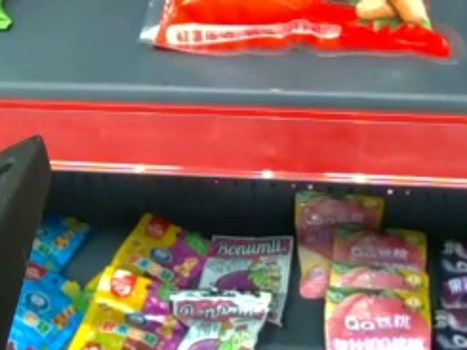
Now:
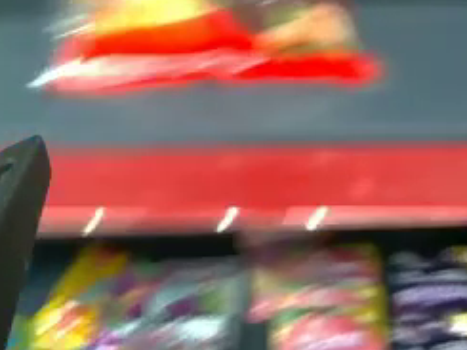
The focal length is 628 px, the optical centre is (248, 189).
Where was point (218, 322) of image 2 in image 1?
[265, 298]
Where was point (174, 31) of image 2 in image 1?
[257, 0]
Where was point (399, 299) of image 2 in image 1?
[448, 287]
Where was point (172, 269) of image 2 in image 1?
[224, 244]
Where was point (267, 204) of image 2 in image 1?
[340, 165]
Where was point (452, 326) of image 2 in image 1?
out of view
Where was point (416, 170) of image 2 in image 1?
out of view
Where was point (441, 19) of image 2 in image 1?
out of view
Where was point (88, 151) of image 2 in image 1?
[176, 104]
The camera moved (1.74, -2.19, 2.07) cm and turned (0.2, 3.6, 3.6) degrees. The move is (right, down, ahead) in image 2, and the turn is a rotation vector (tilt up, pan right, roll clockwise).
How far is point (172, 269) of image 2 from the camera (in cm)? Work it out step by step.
Match in image 1: (224, 244)
Lens distortion: small
Corrected for the turn = (224, 244) rotated by (-0.2, -3.6, -3.6) degrees = (188, 249)
Parallax in y = 249 - 269 = -20 px
Pixels from centre = 249 - 189 = 60 px
Depth = (focal length × move down - pixels from centre × move ahead) / parallax = (628 × (-2.19) - 60 × 2.07) / (-20) = (-1375.32 - 124.2) / (-20) = -1499.52 / (-20) = 75.0 cm
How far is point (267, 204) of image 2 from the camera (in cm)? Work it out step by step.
Match in image 1: (340, 165)
Lens distortion: small
Corrected for the turn = (340, 165) rotated by (-0.2, -3.6, -3.6) degrees = (298, 163)
Parallax in y = 163 - 204 = -41 px
Pixels from centre = 163 - 189 = -26 px
Depth = (focal length × move down - pixels from centre × move ahead) / parallax = (628 × (-2.19) - (-26) × 2.07) / (-41) = (-1375.32 - (-53.82)) / (-41) = -1321.5 / (-41) = 32.2 cm
